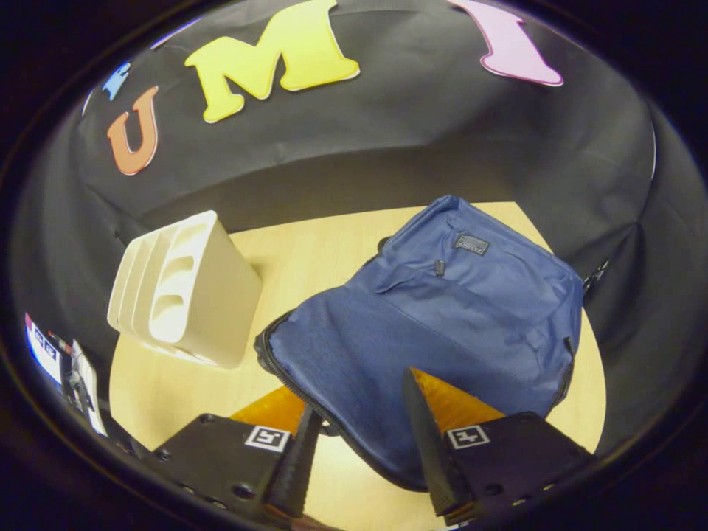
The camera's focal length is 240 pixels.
From where this photo was taken, how far away is the bench at (304, 258)? Round it. Spell it out.
Forty-six centimetres
How much distance separates the camera from the point at (439, 232)? Round it. Spell it out.
Thirty-two centimetres
how far apart the bench at (304, 258) and the point at (436, 275)
Round it. Spell it out.
Twenty-seven centimetres
Tell me how far it is between the point at (389, 179) and the point at (487, 273). Round it. Spell it out.
Twenty-eight centimetres
Ranking the point at (436, 275) and the point at (389, 179) by distance from the camera, which comes out farther?
The point at (389, 179)
what's the real distance the point at (203, 344) to the point at (439, 232)
Round it. Spell it out.
Thirty-eight centimetres
How far apart are the point at (310, 196) and the point at (414, 146) in real space, point to point? Round it. Spell it out.
Twenty-five centimetres
please estimate depth for the point at (310, 196)
Round it. Spell it out.
Forty-nine centimetres
